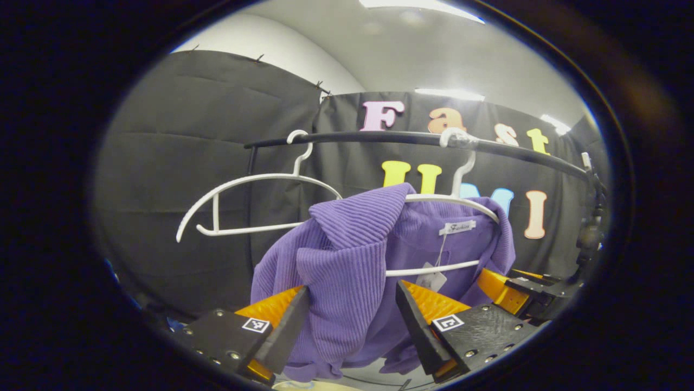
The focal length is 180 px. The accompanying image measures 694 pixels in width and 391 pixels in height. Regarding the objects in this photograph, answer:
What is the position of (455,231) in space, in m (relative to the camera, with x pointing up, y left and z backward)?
(-0.044, -0.129, -0.174)

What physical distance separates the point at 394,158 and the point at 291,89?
99.4 cm

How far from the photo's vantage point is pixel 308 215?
106.6 centimetres

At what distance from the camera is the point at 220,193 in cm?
75.0

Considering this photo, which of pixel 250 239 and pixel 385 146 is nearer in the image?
pixel 250 239

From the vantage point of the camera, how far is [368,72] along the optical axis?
7.851ft

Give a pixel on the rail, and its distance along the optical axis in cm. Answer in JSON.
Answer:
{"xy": [379, 137], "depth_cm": 23.2}

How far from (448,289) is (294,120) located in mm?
1335

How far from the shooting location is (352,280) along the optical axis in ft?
0.362

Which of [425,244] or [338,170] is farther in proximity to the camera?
[338,170]

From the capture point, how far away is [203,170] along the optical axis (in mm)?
666

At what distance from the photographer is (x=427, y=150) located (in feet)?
3.054

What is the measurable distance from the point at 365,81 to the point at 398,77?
0.680 meters

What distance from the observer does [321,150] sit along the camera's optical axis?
1.125 metres

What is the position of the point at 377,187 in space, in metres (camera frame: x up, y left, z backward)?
(0.070, -0.177, -1.006)

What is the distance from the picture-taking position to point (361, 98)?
115.3 centimetres

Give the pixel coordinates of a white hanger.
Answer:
(456, 197)

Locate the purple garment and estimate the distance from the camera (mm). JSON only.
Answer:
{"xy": [347, 260], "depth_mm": 110}

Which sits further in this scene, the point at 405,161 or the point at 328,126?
the point at 328,126

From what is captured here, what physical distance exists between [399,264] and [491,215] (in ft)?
0.473
